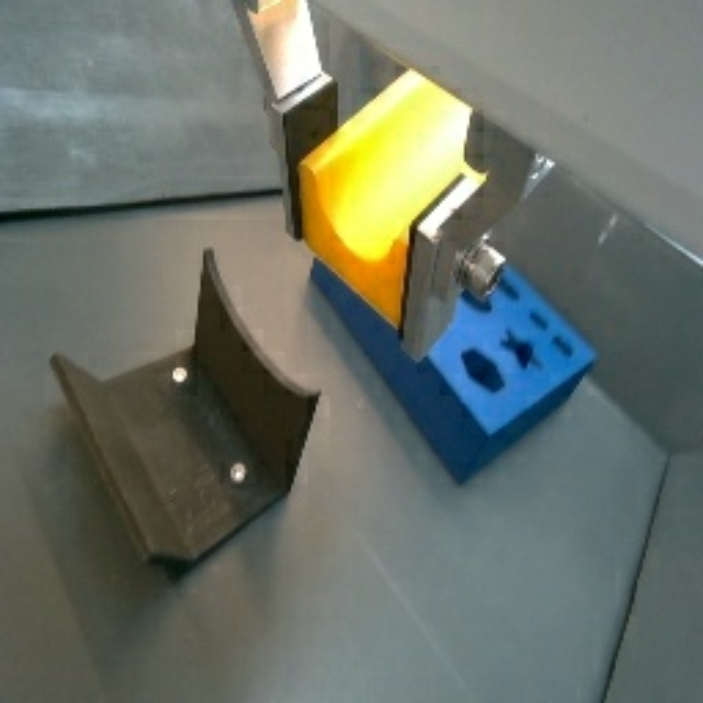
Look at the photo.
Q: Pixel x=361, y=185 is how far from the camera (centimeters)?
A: 14.1 centimetres
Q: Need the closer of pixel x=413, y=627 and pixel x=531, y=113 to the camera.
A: Pixel x=531, y=113
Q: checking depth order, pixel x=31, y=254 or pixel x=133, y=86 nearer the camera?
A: Pixel x=31, y=254
